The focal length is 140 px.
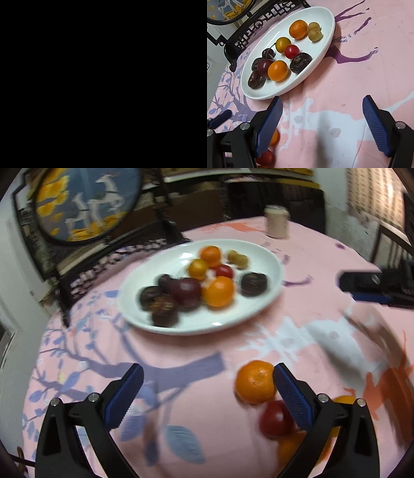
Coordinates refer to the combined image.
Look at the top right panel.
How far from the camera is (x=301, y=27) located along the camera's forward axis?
28.2 centimetres

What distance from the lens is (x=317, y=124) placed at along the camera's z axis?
0.598 ft

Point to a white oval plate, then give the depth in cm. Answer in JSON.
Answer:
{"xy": [325, 49], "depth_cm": 20.2}

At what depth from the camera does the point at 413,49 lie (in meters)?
0.145

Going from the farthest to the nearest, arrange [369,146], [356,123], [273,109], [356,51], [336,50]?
[336,50], [356,51], [356,123], [369,146], [273,109]

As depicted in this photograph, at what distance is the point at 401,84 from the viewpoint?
0.139 meters

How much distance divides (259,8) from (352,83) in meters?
0.438

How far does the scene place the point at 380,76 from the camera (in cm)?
16.2

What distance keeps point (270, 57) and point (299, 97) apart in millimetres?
135

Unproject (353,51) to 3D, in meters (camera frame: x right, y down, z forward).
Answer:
(0.068, -0.051, 0.210)

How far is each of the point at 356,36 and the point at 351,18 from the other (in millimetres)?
60

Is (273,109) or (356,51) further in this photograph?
(356,51)

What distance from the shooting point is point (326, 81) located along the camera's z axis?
212 millimetres

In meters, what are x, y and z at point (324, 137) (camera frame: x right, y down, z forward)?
(0.016, 0.068, 0.167)

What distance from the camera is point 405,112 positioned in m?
0.123

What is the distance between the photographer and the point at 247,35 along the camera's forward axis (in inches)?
19.46

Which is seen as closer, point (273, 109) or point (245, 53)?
point (273, 109)

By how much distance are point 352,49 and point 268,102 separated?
0.185 metres
